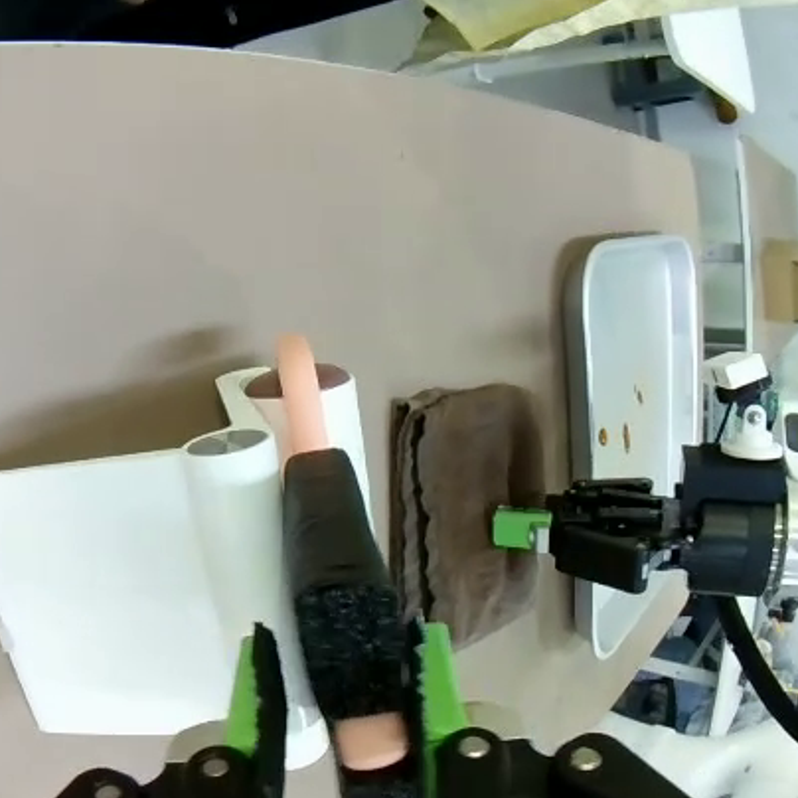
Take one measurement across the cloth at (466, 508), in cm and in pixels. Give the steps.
Real size ≈ 15.8 cm
Opposite edges: (462, 645), (470, 390)
Size in the image = √((470 - 462)² + (645 - 390)²) = 255 px
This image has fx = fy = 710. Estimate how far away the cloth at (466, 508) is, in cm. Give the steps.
Depth = focal length × real size / size in the image = 710 × 15.8 / 255 = 44.0 cm
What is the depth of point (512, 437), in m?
0.45
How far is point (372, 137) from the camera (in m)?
0.33
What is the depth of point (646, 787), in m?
0.09
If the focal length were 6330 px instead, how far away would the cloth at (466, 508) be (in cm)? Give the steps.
Depth = focal length × real size / size in the image = 6330 × 15.8 / 255 = 392.2 cm
